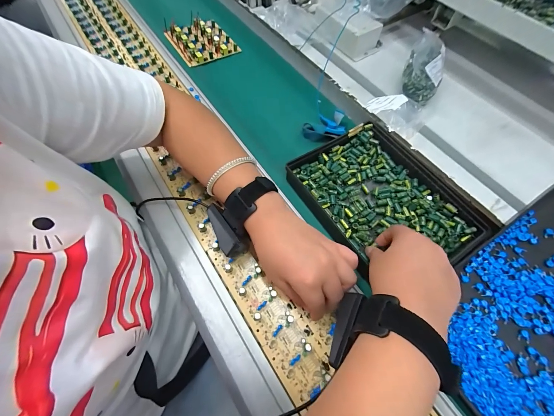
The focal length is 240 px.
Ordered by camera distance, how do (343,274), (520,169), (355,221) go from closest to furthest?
(343,274)
(355,221)
(520,169)

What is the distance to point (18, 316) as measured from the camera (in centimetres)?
16.1

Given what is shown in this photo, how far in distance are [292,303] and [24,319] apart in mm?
241

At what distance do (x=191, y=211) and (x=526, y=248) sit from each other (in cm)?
43.1

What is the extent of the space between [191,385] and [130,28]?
757mm

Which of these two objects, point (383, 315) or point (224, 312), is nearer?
point (383, 315)

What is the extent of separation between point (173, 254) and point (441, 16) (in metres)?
0.94

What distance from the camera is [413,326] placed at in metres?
0.17

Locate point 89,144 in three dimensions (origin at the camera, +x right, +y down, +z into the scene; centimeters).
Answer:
(-18.4, -6.2, 23.2)

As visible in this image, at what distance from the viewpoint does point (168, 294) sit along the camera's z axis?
342mm

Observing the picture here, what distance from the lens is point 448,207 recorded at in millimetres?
326

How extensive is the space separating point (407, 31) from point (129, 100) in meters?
0.96

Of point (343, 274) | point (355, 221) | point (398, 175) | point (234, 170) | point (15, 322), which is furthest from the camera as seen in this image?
point (398, 175)

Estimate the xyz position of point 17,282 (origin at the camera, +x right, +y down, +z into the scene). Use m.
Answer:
(-0.174, 0.050, 0.159)

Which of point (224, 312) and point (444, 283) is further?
point (224, 312)

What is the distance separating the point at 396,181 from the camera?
355 mm

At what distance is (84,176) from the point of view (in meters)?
0.24

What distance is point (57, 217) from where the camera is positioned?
0.19 meters

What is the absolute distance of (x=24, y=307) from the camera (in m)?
0.16

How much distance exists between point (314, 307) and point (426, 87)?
0.60 meters

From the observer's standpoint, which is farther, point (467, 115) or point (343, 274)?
point (467, 115)

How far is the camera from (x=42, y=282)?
168 millimetres

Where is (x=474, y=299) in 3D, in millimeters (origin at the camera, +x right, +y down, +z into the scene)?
(228, 105, 273)
